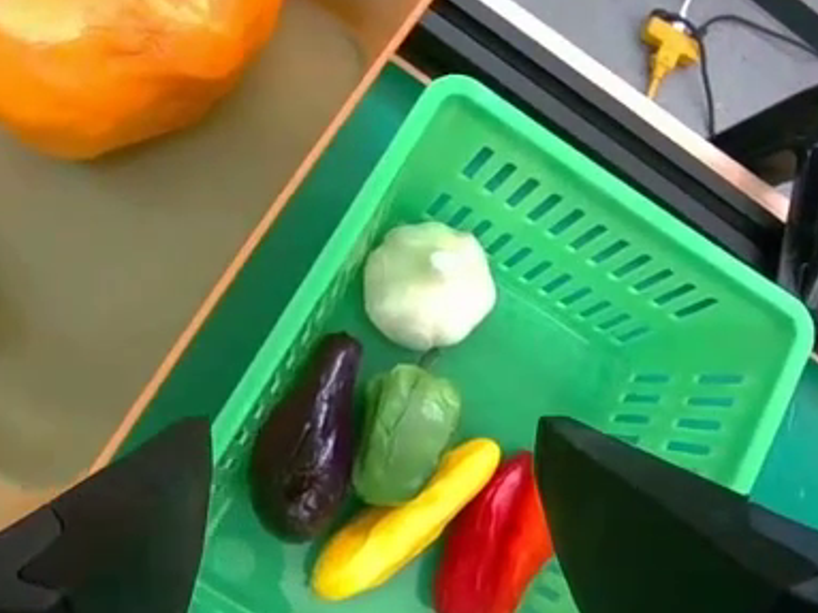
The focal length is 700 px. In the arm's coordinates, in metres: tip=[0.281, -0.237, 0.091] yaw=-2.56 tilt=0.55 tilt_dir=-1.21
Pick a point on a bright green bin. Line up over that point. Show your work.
Bright green bin: at (639, 338)
Going straight down, the gripper lands at: (328, 456)
Offset right in the picture ~ 0.094 m
Offset up in the picture ~ 0.034 m
Picture right, in the arm's axes = (cos(yaw), sin(yaw)) = (cos(-2.56), sin(-2.56)) = (-0.836, -0.549)
Picture up, in the arm's axes = (-sin(yaw), cos(yaw)) = (0.549, -0.836)
Move = offset right * picture right + offset up * picture up = 0.094 * (-0.836, -0.549) + 0.034 * (0.549, -0.836) = (-0.060, -0.080) m
Target = tip + move = (0.281, -0.237) + (-0.060, -0.080) = (0.221, -0.317) m
Length of the move = sqrt((-0.060)**2 + (-0.080)**2) = 0.100 m
Lined up before moving (within 0.02 m)? 0.100 >= 0.02, so no
